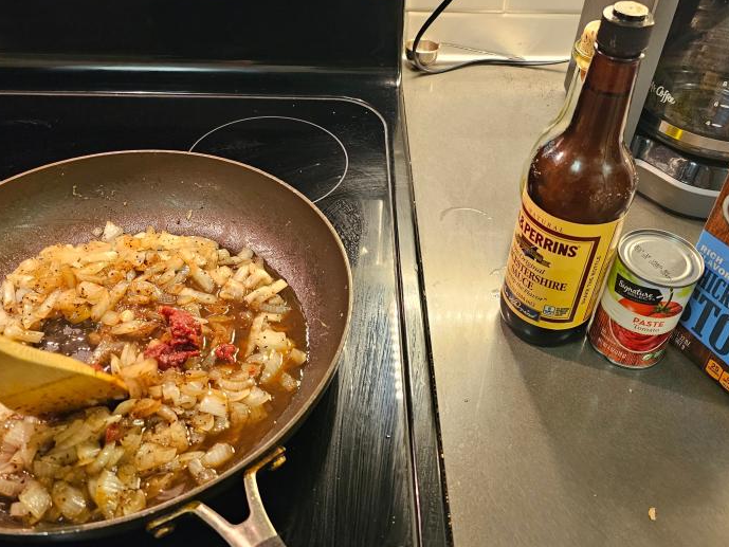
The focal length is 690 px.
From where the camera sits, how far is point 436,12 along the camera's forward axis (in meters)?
1.09

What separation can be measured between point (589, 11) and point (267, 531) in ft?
2.60

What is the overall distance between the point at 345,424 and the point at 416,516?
106mm

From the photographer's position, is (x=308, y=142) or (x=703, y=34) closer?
(x=703, y=34)

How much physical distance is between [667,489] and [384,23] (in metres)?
0.69

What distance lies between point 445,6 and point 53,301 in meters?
0.75

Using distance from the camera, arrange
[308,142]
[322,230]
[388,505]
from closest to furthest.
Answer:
[388,505]
[322,230]
[308,142]

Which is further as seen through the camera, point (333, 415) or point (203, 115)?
point (203, 115)

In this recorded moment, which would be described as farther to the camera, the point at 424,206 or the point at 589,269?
the point at 424,206

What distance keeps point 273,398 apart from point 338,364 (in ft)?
0.29

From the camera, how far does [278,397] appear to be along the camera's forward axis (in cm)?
65

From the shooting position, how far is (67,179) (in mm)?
839

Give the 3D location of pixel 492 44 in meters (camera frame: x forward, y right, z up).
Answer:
(1.17, 0.22, 0.39)

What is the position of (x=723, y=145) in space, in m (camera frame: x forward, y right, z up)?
(0.76, 0.40, 0.14)

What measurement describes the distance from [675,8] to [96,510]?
0.74 metres

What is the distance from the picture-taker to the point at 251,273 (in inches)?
30.4

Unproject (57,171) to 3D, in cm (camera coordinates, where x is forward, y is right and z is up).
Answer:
(83, -37, 12)

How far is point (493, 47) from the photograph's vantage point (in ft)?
3.84

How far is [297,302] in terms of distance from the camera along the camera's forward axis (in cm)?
76

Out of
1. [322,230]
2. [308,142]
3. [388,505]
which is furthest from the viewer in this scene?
[308,142]

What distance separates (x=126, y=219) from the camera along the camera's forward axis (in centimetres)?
86

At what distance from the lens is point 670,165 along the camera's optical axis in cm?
80

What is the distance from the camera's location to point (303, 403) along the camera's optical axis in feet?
1.95
